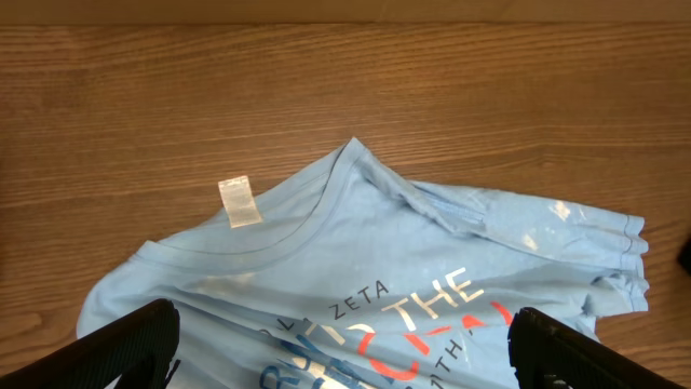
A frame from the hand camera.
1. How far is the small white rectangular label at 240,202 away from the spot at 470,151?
My estimate is 239 mm.
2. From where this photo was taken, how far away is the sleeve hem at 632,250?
It's roughly 376 mm from the lens.
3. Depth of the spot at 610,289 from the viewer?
362 mm, roughly.
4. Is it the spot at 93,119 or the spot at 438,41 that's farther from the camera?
That would be the spot at 438,41.
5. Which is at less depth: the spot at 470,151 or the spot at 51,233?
The spot at 51,233, by the look of it.
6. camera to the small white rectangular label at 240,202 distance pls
It's roughly 317 mm from the lens.
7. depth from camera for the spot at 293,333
That's 300 mm.
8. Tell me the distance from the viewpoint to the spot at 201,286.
That's 294 mm.
